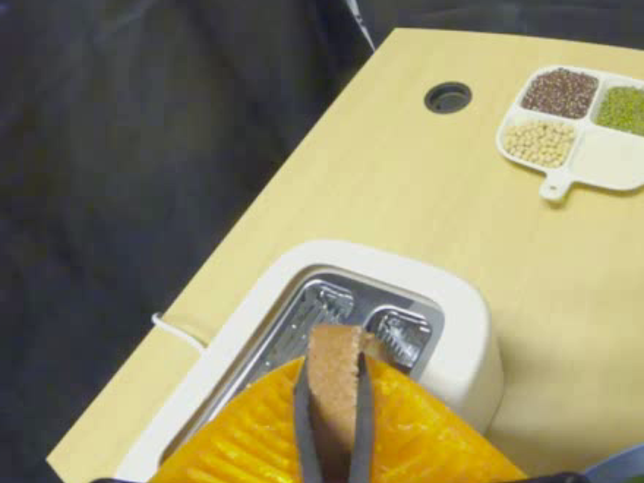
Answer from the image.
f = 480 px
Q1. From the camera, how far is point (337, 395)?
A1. 12.7cm

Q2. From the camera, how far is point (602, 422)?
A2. 26.8cm

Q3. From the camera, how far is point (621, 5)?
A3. 47.2cm

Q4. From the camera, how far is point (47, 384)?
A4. 56.5cm

